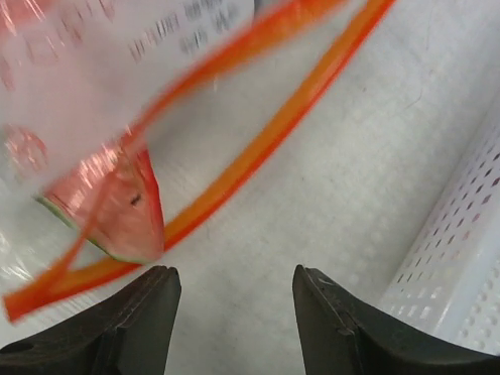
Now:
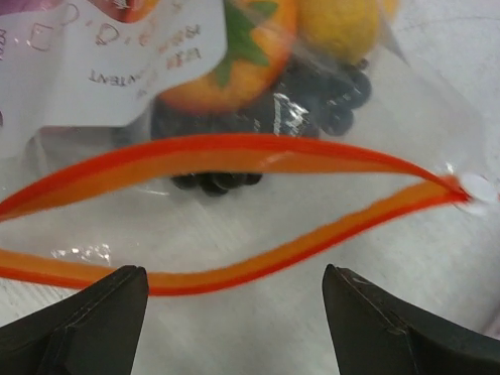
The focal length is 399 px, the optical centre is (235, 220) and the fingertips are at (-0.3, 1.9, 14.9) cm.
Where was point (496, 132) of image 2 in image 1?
[425, 21]
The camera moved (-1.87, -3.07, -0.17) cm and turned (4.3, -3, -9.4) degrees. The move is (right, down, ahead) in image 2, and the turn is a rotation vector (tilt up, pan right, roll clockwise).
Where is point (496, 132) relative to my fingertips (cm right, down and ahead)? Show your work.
Match in image 1: (425, 21)
Lens distortion: small
Corrected for the turn = (425, 21) rotated by (-4.3, 3, 9.4) degrees = (473, 87)
Shift in y = 87 - 132 = -45 px
Pixels from centre = 87 - 220 = -133 px
Depth = (focal length * move down - pixels from centre * move ahead) / shift = (399 * (-3.07) - (-133) * (-0.17)) / (-45) = (-1224.93 - 22.61) / (-45) = -1247.54 / (-45) = 27.7 cm
Right of the camera ~ 18.4 cm
Down from the camera ~ -6.2 cm
Offset = (right, down, depth) - fingertips = (18.4, -6.2, 27.7) - (-0.3, 1.9, 14.9) = (18.7, -8.1, 12.8) cm
Between the fingers? no
